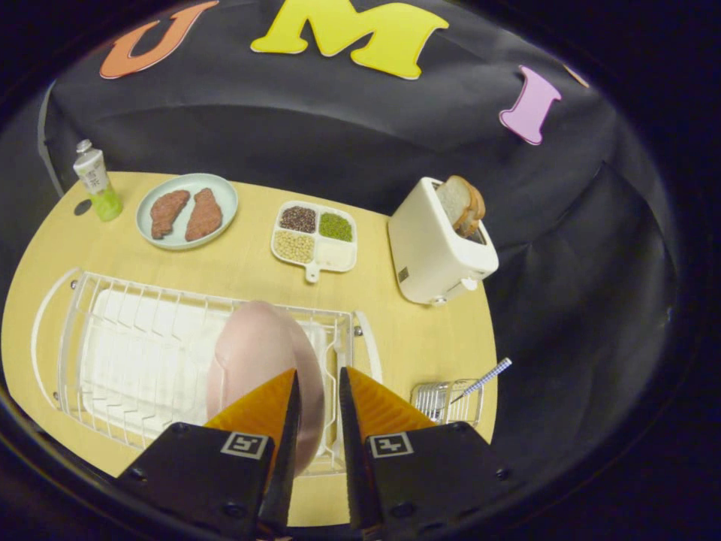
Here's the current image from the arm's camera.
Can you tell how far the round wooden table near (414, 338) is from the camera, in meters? 0.427 meters.
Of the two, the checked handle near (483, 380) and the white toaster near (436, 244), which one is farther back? The white toaster.
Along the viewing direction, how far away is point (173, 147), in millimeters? 368 millimeters.
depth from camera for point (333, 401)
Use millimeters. 294 millimeters.
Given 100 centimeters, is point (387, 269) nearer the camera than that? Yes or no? Yes.
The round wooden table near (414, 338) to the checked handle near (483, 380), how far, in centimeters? 17.9 centimeters.
